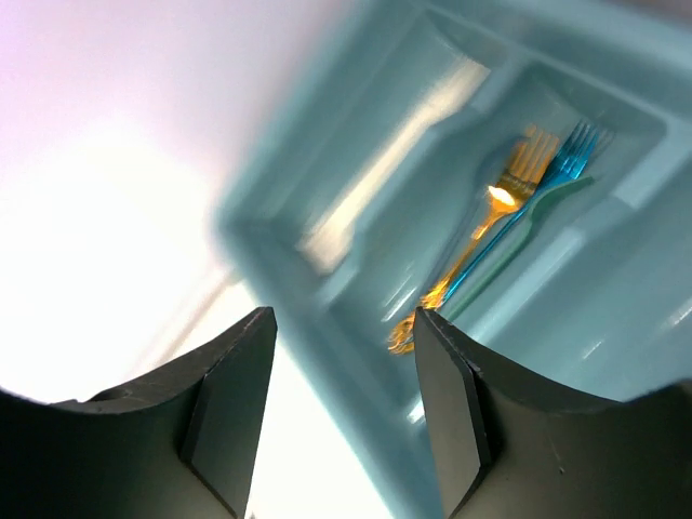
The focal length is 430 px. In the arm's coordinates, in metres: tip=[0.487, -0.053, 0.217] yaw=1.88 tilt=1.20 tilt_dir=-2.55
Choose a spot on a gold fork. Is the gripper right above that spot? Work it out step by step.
Gold fork: pixel (532, 156)
Where the gripper would land: (512, 342)
Gap right in the picture ≈ 0.031 m
Gap up in the picture ≈ 0.134 m
Picture right, in the arm's axes = (cos(yaw), sin(yaw)) = (cos(1.88), sin(1.88)) = (-0.304, 0.953)
Picture up, in the arm's axes = (-sin(yaw), cos(yaw)) = (-0.953, -0.304)
Move = gap right × picture right + gap up × picture up = 0.031 × (-0.304, 0.953) + 0.134 × (-0.953, -0.304) = (-0.137, -0.011) m
Goal = tip + move = (0.487, -0.053) + (-0.137, -0.011) = (0.350, -0.064) m
Distance to move = √((-0.137)² + (-0.011)²) = 0.137 m
Lined up (within 0.02 m)? 0.137 ≥ 0.02, so no
